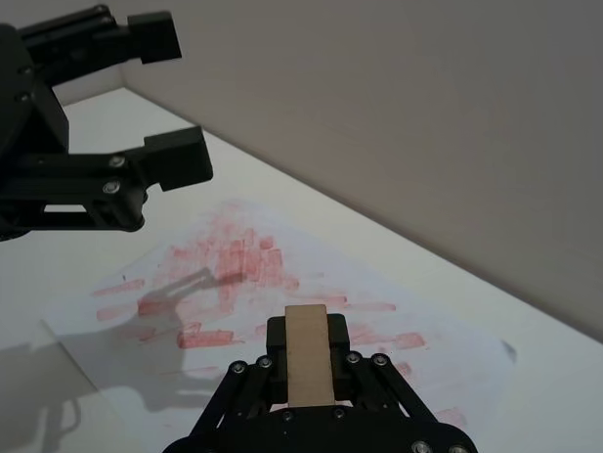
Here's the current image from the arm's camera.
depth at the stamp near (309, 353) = 5.9 in.
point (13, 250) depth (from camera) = 14.4 in.
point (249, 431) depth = 4.1 in.
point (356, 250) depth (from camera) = 13.3 in.
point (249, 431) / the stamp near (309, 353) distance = 1.9 in.
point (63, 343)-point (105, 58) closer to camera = Point (105, 58).
